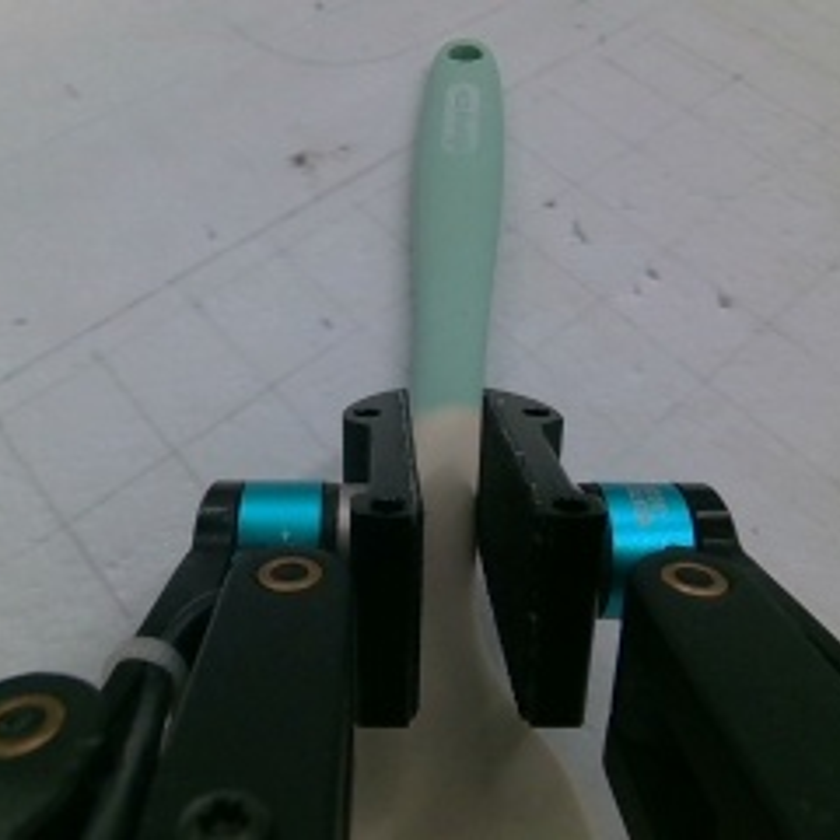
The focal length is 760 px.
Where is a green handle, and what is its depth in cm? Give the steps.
Position in the image: (460, 131)
Endpoints: (414, 227), (498, 227)
Size in pixels = 498 − 414 = 84 px
Actual size ≈ 1.6 cm
Depth = focal length × actual size / size in pixels = 760 × 1.6 / 84 = 14.5 cm
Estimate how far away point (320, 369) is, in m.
0.132
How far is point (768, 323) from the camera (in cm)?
14.0
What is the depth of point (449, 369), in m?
0.113
